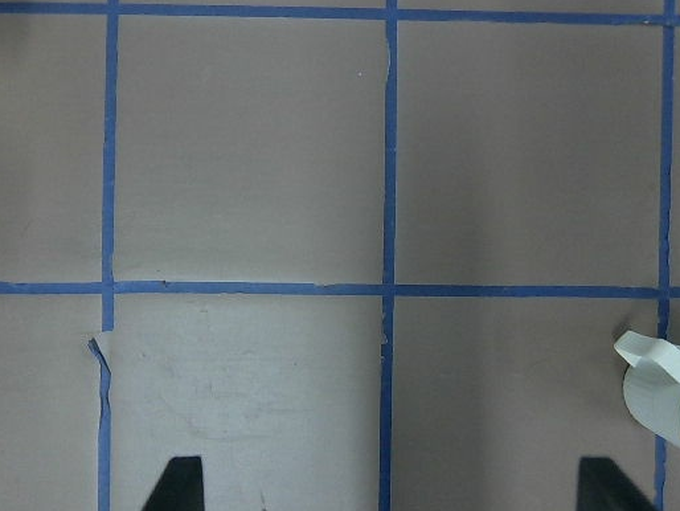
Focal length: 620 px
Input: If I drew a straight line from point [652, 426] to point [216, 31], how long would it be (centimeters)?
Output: 48.5
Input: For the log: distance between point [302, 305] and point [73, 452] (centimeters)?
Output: 23.3
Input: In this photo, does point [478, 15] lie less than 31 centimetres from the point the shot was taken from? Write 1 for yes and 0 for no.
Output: 0
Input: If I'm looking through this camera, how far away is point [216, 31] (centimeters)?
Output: 52.0
